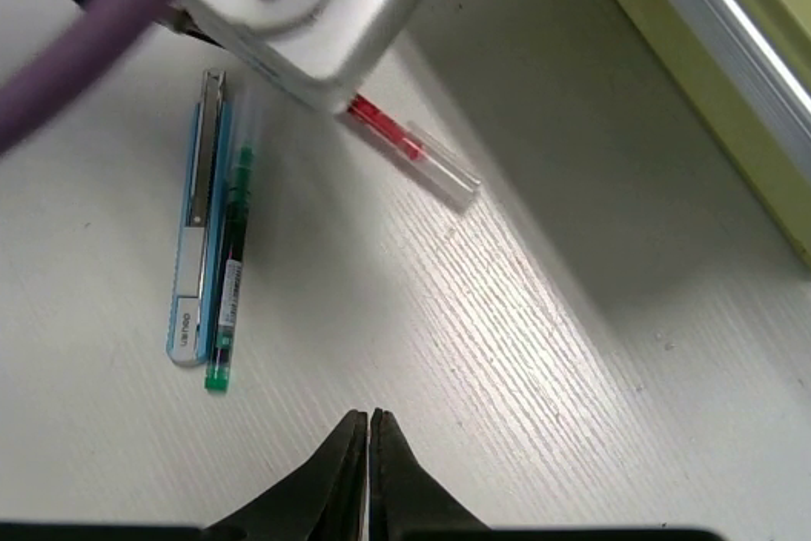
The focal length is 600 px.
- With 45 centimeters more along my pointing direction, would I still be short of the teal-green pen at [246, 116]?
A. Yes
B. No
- B.
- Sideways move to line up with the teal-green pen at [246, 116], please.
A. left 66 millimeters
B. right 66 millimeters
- A.
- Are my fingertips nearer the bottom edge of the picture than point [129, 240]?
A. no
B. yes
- B.
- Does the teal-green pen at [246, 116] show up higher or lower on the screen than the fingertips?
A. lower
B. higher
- B.
